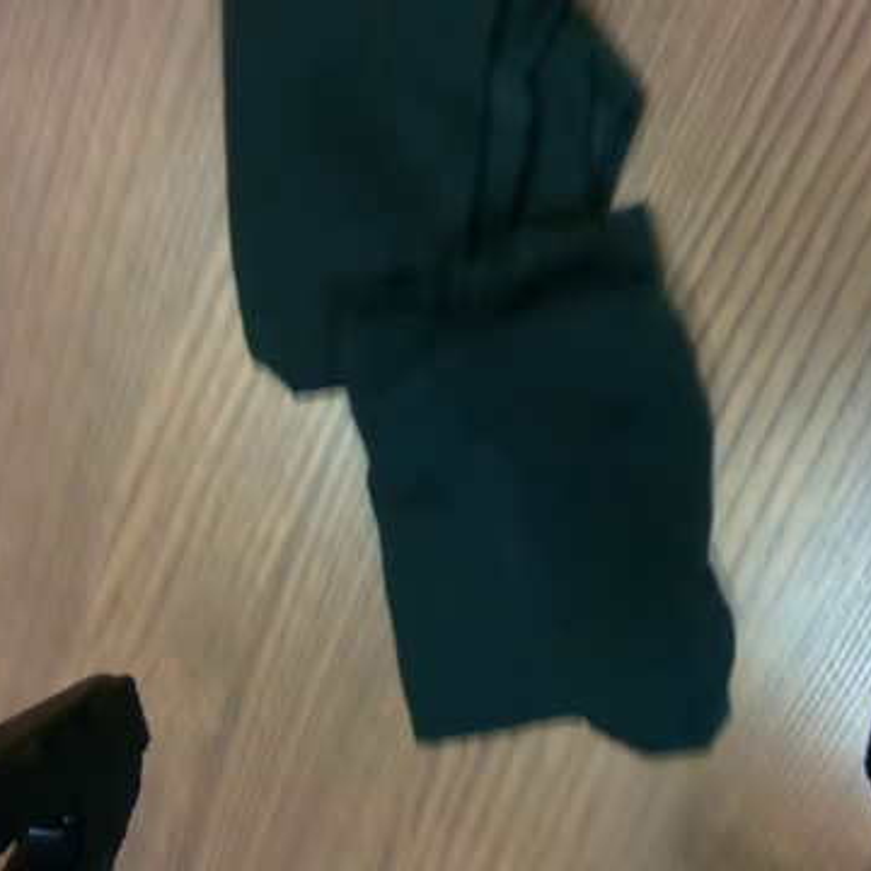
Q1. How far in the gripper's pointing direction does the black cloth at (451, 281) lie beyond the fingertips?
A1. Around 218 mm forward.

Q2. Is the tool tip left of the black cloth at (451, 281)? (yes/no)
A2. No

